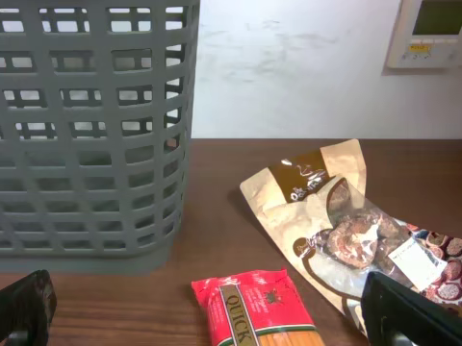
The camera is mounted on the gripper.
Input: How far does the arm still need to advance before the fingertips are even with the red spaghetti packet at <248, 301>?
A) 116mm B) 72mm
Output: A) 116mm
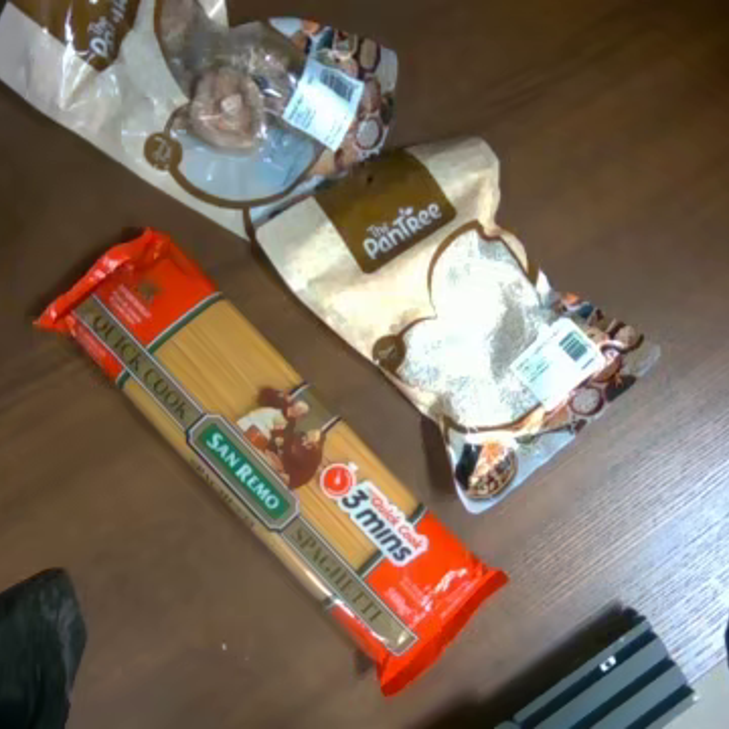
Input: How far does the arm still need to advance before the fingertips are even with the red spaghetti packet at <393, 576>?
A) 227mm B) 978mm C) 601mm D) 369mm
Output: A) 227mm
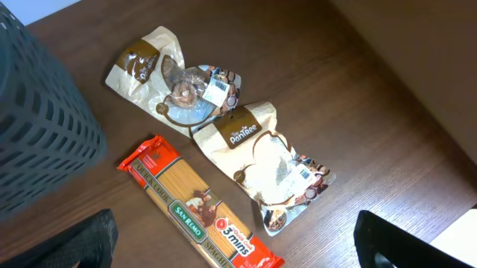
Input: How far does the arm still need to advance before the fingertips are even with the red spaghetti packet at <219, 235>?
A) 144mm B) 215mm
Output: B) 215mm
